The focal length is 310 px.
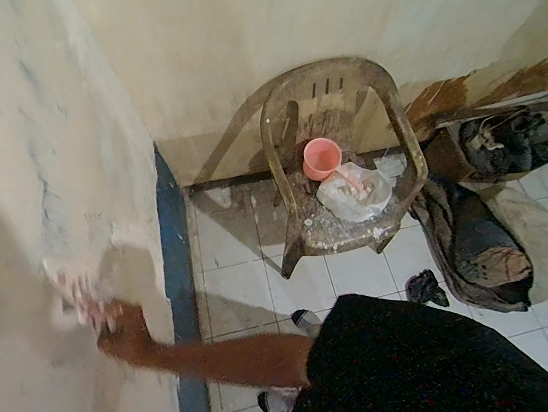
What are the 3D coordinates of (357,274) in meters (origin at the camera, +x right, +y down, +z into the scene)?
(0.458, 0.373, 1.679)

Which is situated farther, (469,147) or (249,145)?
(469,147)

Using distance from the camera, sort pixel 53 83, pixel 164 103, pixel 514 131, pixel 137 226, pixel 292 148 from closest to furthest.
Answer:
pixel 53 83, pixel 137 226, pixel 164 103, pixel 292 148, pixel 514 131

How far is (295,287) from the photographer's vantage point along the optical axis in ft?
5.18

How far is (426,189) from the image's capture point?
168.2 cm

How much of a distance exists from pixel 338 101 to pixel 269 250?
31.79 inches

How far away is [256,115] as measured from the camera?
4.232 feet

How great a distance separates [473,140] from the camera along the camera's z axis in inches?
74.08

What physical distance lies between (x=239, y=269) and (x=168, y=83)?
0.95 metres

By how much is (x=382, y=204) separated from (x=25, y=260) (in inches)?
39.62

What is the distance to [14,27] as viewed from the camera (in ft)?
1.57

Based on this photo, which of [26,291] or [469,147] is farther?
[469,147]

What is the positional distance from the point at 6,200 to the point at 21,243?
5.8 centimetres

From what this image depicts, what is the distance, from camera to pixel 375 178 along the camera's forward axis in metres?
1.17

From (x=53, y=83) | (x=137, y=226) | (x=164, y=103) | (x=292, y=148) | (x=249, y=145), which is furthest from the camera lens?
(x=249, y=145)

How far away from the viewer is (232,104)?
3.879 ft

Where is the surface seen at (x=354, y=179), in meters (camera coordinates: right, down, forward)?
(0.318, -0.106, 1.209)

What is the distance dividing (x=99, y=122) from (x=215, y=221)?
978 mm

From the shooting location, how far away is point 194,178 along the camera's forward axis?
156.6 cm

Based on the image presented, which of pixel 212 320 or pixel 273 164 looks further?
pixel 212 320

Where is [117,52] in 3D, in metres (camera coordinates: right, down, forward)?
(-0.458, -0.448, 0.896)

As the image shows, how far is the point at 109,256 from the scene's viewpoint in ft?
2.10

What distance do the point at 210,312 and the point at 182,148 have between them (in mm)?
787
